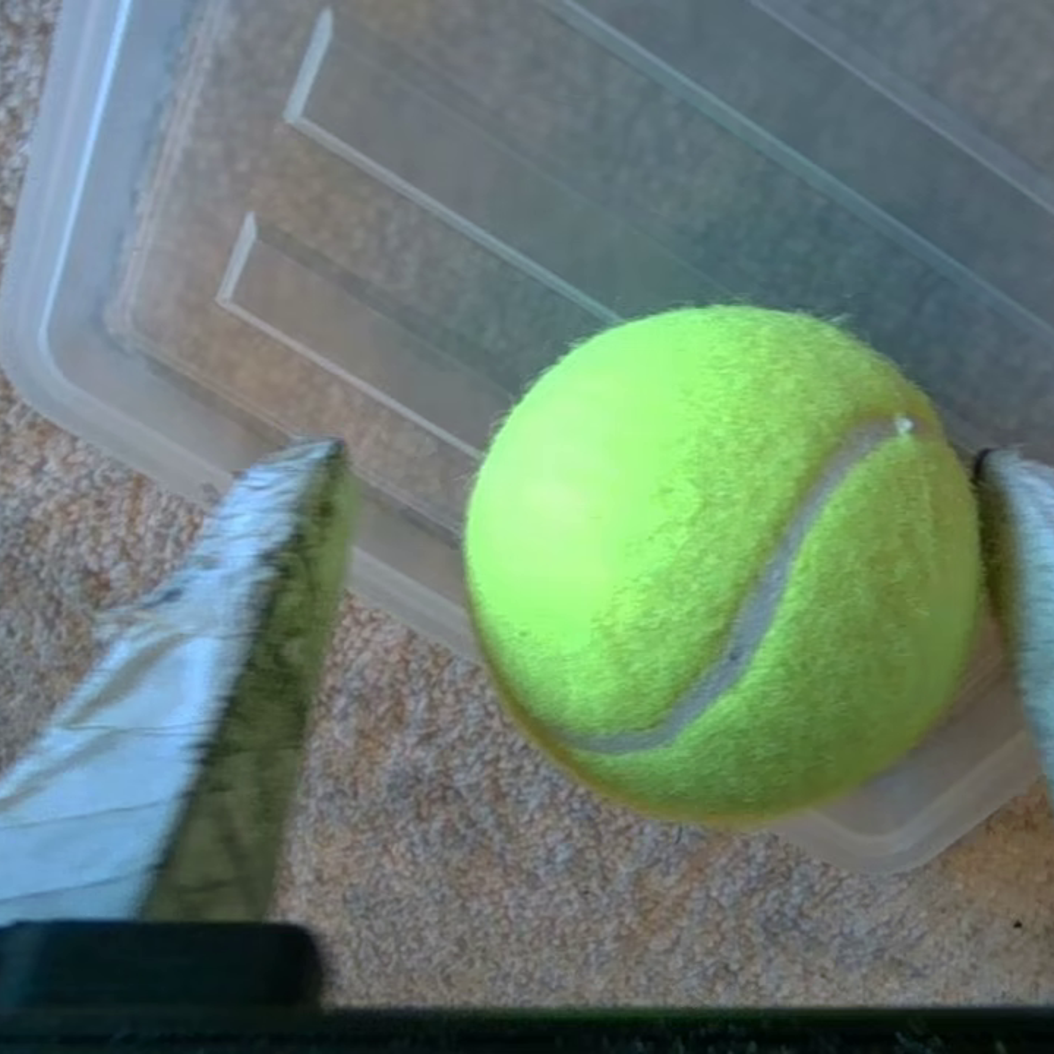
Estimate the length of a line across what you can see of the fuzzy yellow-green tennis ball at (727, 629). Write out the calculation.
True size ≈ 5.9 cm
Edge pixels: (705, 308), (741, 823)
Size in the image = √((741 − 705)² + (823 − 308)²) = 516 px
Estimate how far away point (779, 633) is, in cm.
9.6
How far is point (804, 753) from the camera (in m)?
0.101
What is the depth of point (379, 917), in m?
0.227
